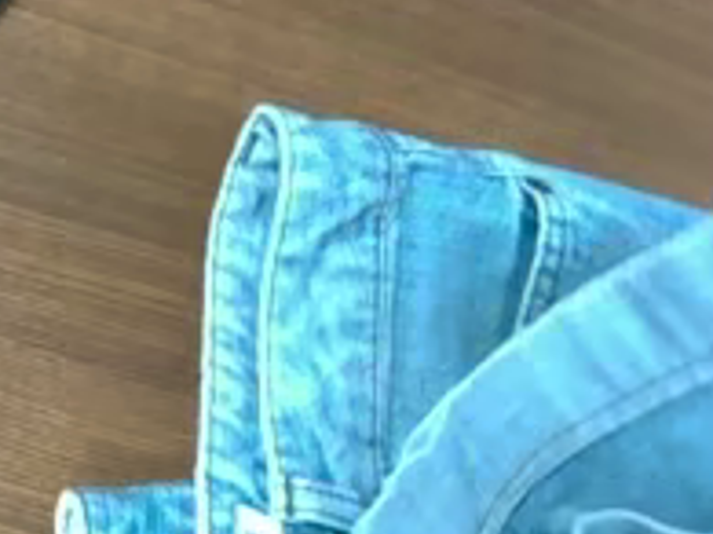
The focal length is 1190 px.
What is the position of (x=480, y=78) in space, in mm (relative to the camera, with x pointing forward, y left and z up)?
(439, -41, 67)

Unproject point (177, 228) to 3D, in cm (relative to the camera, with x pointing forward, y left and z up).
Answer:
(37.0, 5.6, 1.2)

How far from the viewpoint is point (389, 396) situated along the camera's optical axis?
344mm

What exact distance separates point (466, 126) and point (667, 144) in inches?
3.19

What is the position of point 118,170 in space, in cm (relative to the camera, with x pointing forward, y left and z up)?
(36.7, 7.5, 3.0)

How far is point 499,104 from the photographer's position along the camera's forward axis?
439 mm

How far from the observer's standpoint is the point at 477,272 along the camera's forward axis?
368 mm

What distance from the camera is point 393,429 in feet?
1.12

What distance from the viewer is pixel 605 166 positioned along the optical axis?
17.72 inches

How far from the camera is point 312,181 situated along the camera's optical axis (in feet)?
1.14

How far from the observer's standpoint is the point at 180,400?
13.87 inches

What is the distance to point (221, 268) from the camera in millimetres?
340

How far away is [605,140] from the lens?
17.89 inches
